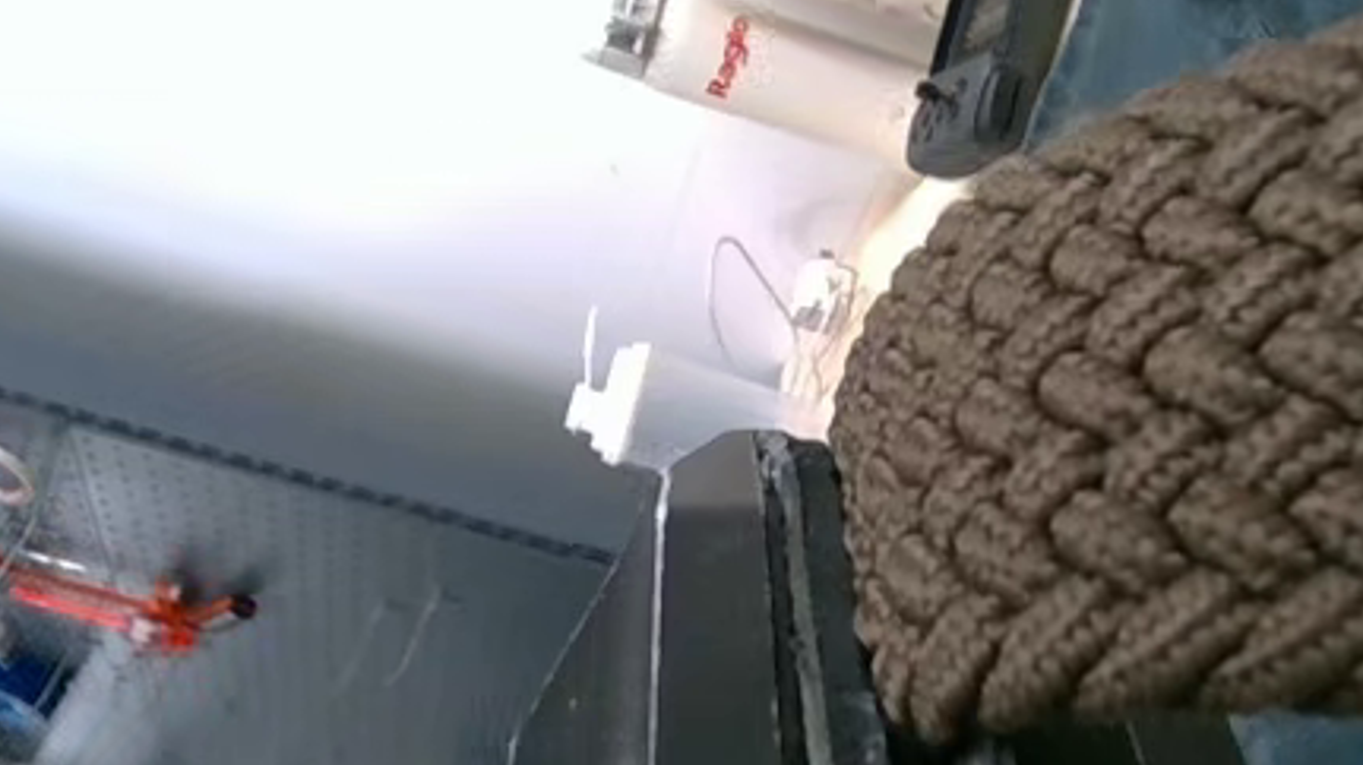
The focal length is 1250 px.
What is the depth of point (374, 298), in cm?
104.1
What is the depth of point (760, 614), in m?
0.067
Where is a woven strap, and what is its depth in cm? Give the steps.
Location: (1345, 478)
Edges: (1305, 39), (1322, 709)
Apparent span = sqrt((1322 - 1305)**2 + (709 - 39)**2) = 670 px
Physical span ~ 3.2 cm
Distance from the camera = focal length * physical span / apparent span = 1250 * 3.2 / 670 = 6.0 cm
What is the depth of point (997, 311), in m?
0.064
